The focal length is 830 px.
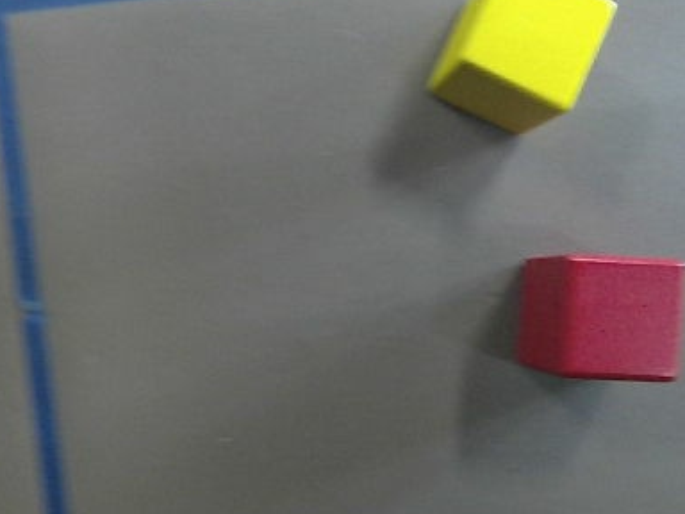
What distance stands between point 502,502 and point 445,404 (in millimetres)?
52

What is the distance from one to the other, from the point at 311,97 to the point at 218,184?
57 millimetres

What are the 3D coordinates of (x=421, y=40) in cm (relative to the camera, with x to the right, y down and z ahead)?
(3.5, -9.8, 38.5)

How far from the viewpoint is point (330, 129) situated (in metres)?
0.377

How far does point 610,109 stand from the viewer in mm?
399

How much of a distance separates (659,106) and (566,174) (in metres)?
0.054

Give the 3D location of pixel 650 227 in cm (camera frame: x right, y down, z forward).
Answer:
(14.1, -1.3, 39.9)

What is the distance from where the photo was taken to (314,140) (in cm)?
37.5

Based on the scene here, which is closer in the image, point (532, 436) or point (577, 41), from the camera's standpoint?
point (577, 41)

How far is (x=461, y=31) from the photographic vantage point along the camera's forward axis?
36.6 centimetres

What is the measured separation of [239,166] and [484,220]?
113 mm

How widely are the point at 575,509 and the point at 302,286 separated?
16.2 centimetres

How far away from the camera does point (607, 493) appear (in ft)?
1.278

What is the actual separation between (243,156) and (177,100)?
38 millimetres

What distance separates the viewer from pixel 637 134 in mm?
400

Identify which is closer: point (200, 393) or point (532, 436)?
point (200, 393)

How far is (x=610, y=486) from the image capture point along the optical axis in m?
0.390

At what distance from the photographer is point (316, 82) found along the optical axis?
14.82 inches

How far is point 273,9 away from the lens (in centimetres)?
37.5

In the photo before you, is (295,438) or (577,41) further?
(295,438)

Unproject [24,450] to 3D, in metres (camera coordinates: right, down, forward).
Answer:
(-0.138, 0.084, 0.347)
